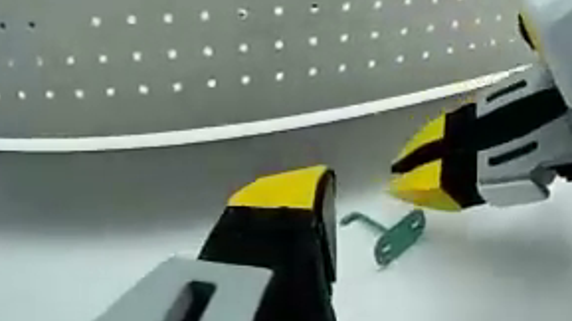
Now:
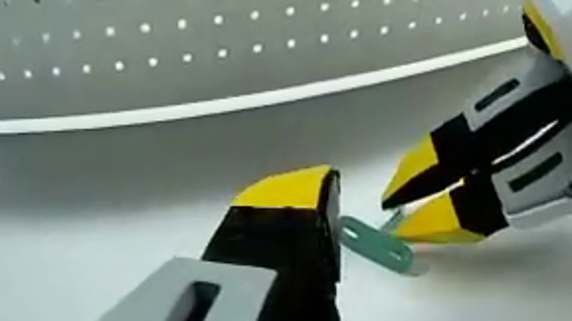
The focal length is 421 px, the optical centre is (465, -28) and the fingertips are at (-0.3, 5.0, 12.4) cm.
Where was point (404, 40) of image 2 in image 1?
[392, 74]
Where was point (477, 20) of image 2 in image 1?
[464, 54]
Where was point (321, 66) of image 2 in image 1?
[310, 98]
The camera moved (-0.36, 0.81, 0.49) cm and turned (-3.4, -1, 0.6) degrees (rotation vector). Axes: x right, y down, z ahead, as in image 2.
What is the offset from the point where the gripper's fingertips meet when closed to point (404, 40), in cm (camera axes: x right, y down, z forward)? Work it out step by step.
Same point in image 1: (392, 74)
Lens distortion: small
Corrected for the turn = (392, 74) rotated by (3.4, 1, -0.6) degrees = (401, 48)
Disparity in y = 48 - 40 = 8 px, too small to triangulate
Depth by eye: about 34.0 cm
Right of the camera = (x - centre x) * depth / focal length = (404 - 465) * 34.0 / 421 = -4.9 cm
Down from the camera = (y - centre y) * depth / focal length = (40 - (-28)) * 34.0 / 421 = 5.5 cm
From the fingertips = (right, down, depth) - fingertips = (-4.9, 5.5, 34.0) - (-0.3, 5.0, 12.4) = (-4.6, 0.5, 21.6) cm
If I closed now, would that point be between the fingertips? no
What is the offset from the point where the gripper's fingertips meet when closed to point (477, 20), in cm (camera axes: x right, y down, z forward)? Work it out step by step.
Same point in image 1: (464, 54)
Lens distortion: small
Corrected for the turn = (464, 54) rotated by (3.4, 1, -0.6) degrees = (472, 28)
Disparity in y = 28 - 20 = 8 px, too small to triangulate
Depth by eye: about 38.4 cm
Right of the camera = (x - centre x) * depth / focal length = (477 - 465) * 38.4 / 421 = 1.1 cm
Down from the camera = (y - centre y) * depth / focal length = (20 - (-28)) * 38.4 / 421 = 4.4 cm
From the fingertips = (right, down, depth) - fingertips = (1.1, 4.4, 38.4) - (-0.3, 5.0, 12.4) = (1.4, -0.6, 26.0) cm
If I closed now, would that point be between the fingertips? no
